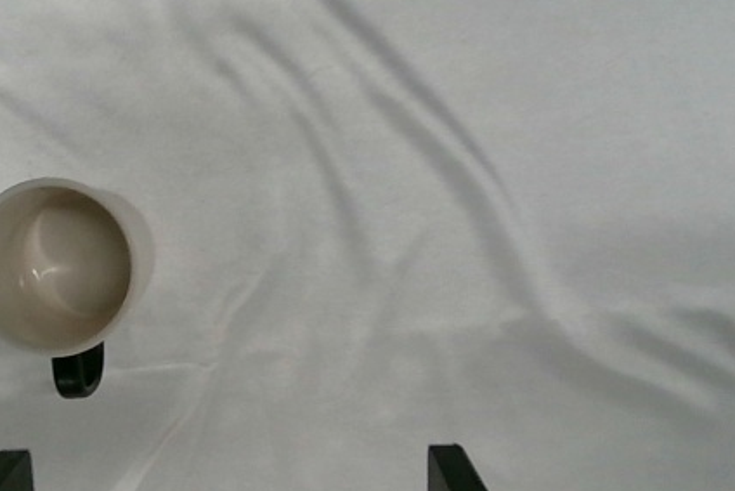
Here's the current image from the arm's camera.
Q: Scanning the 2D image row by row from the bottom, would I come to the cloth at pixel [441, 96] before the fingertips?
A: No.
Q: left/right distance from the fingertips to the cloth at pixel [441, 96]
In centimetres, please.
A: 12.1 centimetres right, roughly.
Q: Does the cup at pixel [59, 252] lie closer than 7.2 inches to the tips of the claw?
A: no
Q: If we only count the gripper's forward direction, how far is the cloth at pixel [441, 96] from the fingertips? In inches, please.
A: It's 11.5 inches.
